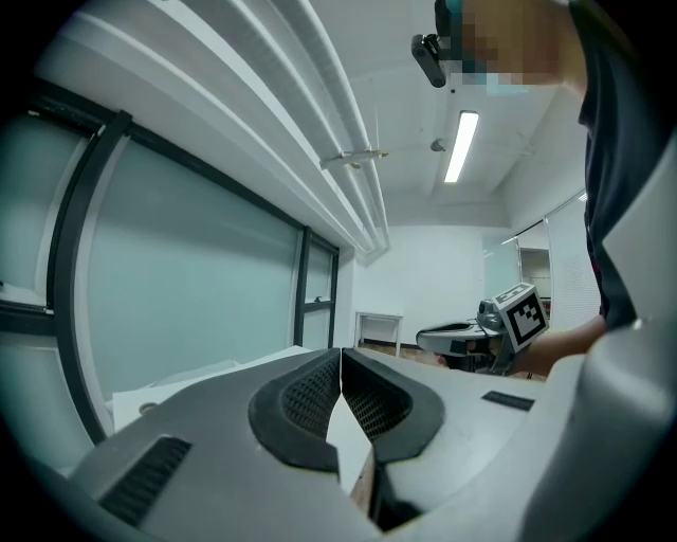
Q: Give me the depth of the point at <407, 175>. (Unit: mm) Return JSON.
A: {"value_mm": 2788}
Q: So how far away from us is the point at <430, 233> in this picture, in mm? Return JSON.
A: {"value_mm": 3065}
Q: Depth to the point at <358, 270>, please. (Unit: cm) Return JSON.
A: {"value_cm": 282.4}
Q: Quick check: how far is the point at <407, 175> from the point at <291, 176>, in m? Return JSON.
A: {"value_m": 2.727}
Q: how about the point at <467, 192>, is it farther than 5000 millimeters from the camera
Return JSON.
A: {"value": false}
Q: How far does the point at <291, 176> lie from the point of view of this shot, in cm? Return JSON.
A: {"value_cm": 104.8}
